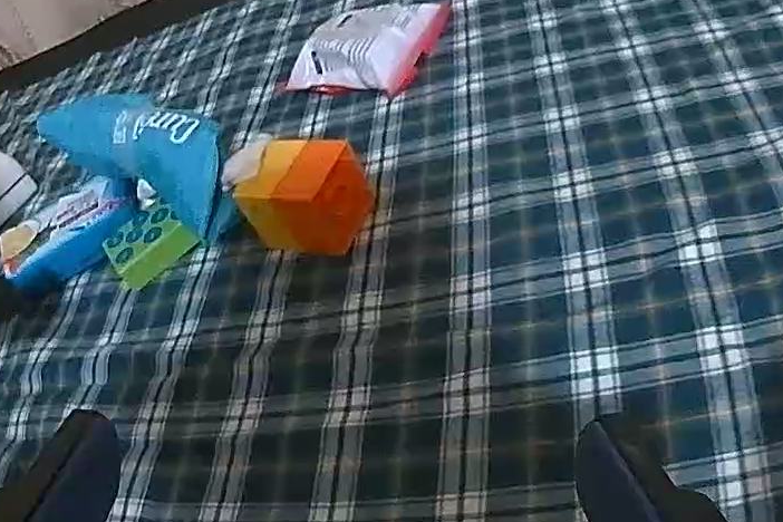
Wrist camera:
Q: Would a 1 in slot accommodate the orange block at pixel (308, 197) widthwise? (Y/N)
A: N
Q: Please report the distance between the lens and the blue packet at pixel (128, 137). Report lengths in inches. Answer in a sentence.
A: The blue packet at pixel (128, 137) sits about 10.9 in away.
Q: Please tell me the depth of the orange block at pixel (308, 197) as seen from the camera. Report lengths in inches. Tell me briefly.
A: Depth: 9.5 in.
